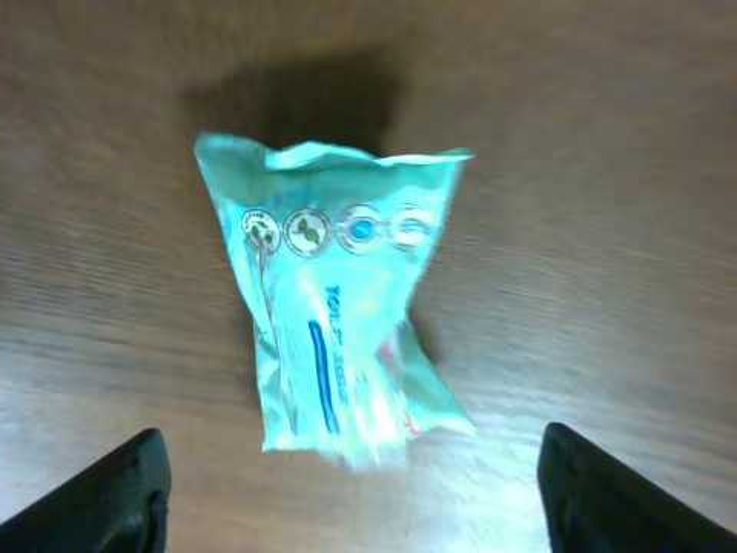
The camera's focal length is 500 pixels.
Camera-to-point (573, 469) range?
Roughly 8.1 cm from the viewpoint.
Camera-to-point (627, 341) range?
Roughly 20.8 cm from the viewpoint.
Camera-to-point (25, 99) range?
Roughly 15.8 cm from the viewpoint.
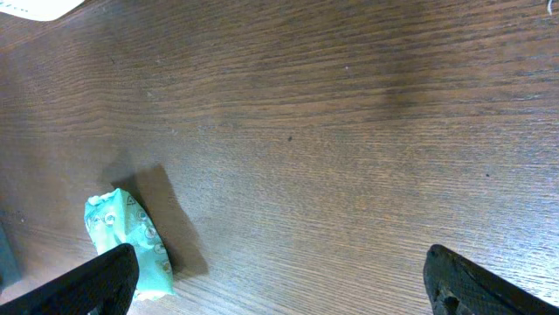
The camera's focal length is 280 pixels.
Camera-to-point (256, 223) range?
Roughly 20.7 cm from the viewpoint.
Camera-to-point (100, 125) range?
Roughly 27.7 cm from the viewpoint.
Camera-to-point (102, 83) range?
Roughly 25.9 cm from the viewpoint.
